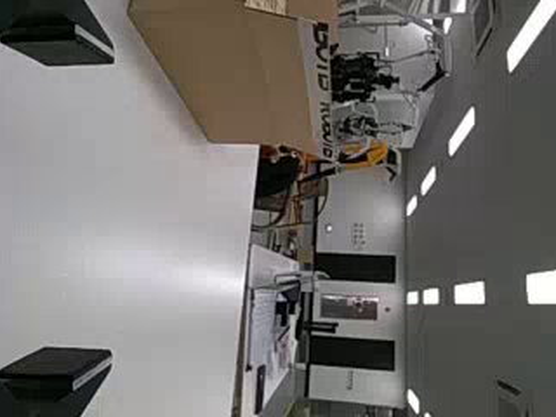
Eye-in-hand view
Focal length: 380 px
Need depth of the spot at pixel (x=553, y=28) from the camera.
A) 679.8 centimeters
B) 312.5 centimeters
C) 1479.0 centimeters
B)
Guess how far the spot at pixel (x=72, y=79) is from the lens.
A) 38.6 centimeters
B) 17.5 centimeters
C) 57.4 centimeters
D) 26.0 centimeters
D)
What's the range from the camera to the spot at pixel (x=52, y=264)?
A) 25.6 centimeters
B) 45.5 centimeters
A)
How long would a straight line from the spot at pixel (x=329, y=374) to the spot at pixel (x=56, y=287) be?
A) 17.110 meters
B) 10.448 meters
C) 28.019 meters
B)
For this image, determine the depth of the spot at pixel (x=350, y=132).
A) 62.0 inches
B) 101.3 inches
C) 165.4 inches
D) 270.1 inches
C)
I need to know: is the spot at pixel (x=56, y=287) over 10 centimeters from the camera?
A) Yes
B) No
A)
